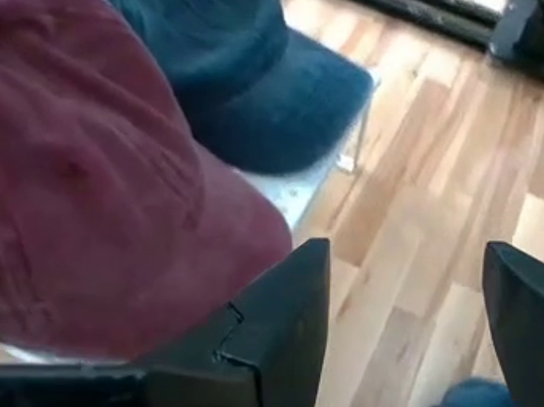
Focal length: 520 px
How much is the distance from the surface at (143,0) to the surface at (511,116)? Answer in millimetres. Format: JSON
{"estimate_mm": 463}
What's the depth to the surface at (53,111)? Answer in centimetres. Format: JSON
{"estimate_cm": 21.7}
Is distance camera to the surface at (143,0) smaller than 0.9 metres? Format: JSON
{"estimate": true}
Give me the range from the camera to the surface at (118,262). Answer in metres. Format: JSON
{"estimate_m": 0.256}
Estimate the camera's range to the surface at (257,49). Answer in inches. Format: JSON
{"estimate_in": 15.5}
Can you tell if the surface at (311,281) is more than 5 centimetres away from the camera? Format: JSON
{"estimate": true}
